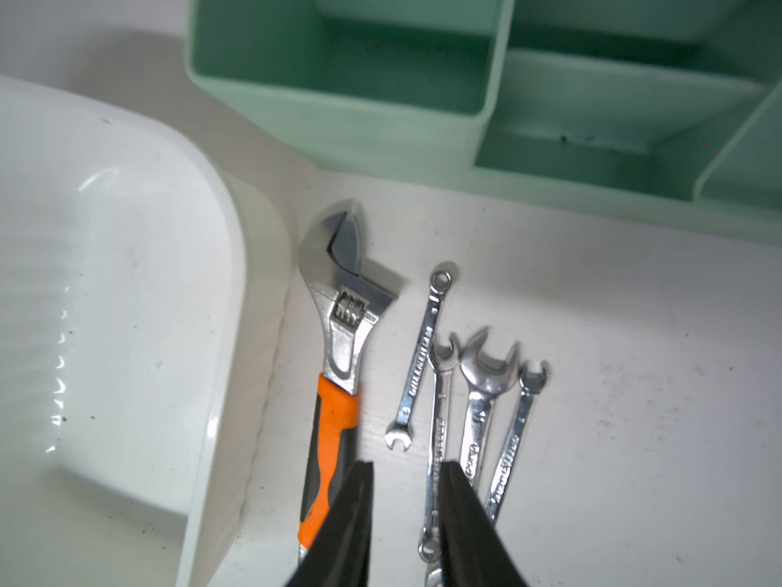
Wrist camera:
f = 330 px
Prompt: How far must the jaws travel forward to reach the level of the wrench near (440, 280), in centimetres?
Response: 9.5 centimetres

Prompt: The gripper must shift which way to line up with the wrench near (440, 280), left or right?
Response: Right

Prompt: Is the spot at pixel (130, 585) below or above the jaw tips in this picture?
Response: Below

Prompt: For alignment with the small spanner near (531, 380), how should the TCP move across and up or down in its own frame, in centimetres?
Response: Right 7.0 centimetres / down 2.7 centimetres

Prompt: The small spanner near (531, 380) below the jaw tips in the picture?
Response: No

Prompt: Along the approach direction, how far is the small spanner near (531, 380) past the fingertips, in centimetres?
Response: 7.3 centimetres

